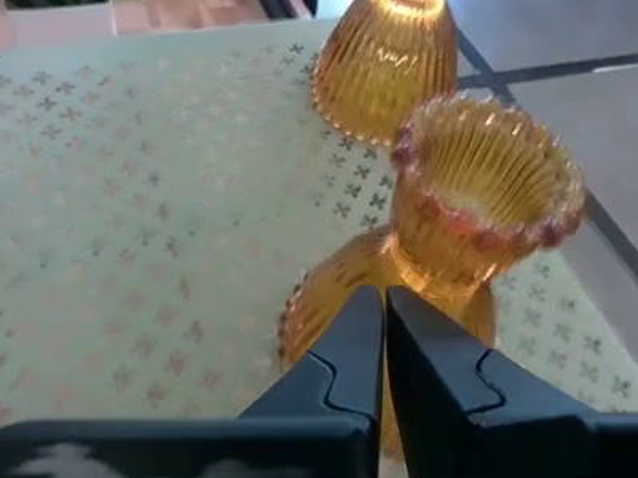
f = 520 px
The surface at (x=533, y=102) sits 182.4 centimetres from the camera.
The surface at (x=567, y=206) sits 9.5 centimetres from the camera.
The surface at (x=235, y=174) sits 20.4 centimetres from the camera.
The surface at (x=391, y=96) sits 21.0 centimetres from the camera.
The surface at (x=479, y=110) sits 10.9 centimetres from the camera.
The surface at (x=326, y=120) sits 22.5 centimetres from the camera.
